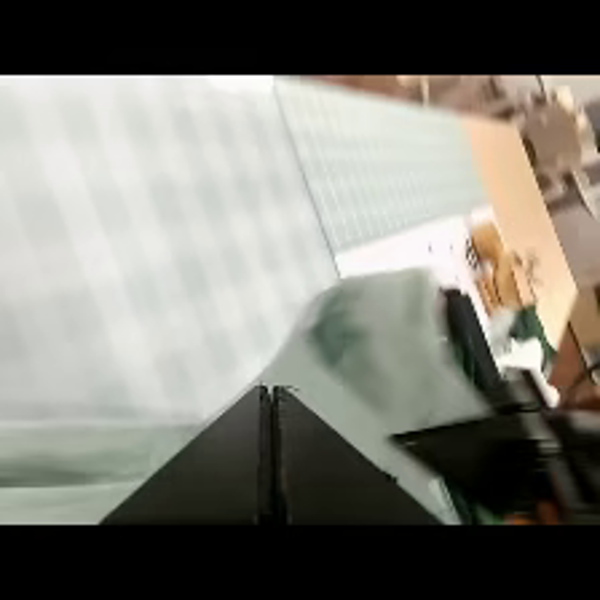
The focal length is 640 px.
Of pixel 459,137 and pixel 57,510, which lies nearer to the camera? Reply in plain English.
Pixel 57,510 is closer.
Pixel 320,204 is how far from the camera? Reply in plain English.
Close to 36.2 inches.
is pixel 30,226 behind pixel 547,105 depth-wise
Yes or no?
no
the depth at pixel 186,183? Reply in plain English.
I'd say 26.5 inches.
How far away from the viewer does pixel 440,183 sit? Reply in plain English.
57.0 inches from the camera.
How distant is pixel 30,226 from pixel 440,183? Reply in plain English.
They're about 44.2 inches apart.
